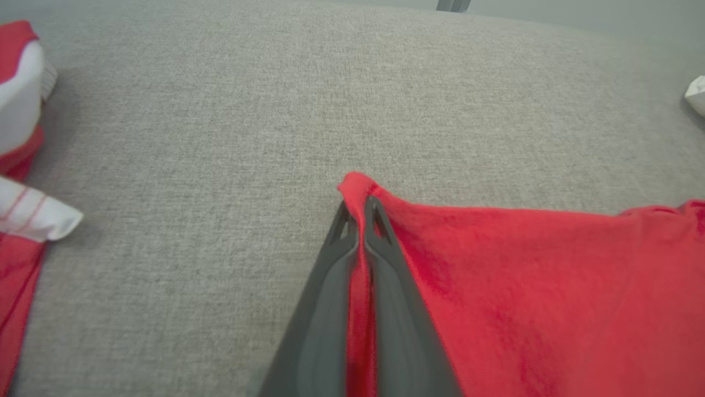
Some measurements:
Q1. ok so the surface at [612, 348] and the surface at [535, 73], which one is further away from the camera in this shot
A1. The surface at [535, 73] sits farther back.

Q2. ok so the surface at [222, 339] and the surface at [605, 243], which one is further away from the camera in this shot
A2. The surface at [605, 243] sits farther back.

Q3. Checking: how far is the surface at [628, 247] from my camera right now?
A3. Its depth is about 110 millimeters.

Q4. How far off is the surface at [110, 174] from whoever took this picture?
A4. Close to 113 millimeters.

